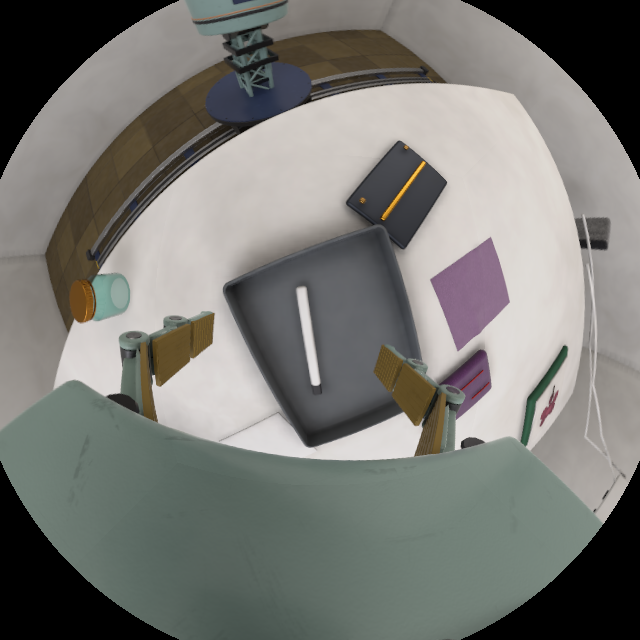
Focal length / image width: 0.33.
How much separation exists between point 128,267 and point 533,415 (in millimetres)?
1081

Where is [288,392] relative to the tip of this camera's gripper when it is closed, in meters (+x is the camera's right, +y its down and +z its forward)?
(-0.023, 0.078, 0.087)

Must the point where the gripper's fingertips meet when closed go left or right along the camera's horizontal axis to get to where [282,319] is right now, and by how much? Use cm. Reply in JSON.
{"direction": "left", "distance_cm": 2.5}

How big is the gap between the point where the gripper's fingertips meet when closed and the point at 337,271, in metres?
0.11

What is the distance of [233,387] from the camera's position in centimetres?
28.1

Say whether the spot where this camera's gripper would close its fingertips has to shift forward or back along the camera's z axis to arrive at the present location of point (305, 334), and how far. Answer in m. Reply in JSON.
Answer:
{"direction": "forward", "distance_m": 0.061}

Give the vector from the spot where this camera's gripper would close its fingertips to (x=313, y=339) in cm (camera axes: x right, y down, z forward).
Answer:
(1.4, 0.0, 6.5)

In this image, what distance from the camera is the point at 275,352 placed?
270 millimetres

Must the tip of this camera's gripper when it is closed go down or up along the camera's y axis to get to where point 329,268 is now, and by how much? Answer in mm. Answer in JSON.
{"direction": "up", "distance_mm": 88}

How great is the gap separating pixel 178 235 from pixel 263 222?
124 mm

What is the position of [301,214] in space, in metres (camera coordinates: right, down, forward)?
(-0.023, -0.131, 0.239)

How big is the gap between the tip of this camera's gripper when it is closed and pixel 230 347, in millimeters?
123

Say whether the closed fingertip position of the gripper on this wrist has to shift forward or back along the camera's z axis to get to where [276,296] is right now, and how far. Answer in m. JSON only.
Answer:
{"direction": "forward", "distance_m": 0.057}

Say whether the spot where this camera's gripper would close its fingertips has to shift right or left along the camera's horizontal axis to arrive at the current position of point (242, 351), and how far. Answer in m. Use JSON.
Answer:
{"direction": "left", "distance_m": 0.083}

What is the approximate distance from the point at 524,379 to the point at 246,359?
662 millimetres

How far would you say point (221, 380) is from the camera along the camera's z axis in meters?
0.28

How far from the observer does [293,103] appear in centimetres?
53.3

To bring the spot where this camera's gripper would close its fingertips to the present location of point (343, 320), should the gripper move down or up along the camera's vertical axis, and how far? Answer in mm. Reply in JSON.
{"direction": "up", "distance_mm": 24}

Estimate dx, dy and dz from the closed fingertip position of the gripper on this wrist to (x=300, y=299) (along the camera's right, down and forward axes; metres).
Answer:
(-0.001, -0.049, 0.051)

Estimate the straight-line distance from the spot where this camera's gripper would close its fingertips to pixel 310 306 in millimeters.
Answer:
76
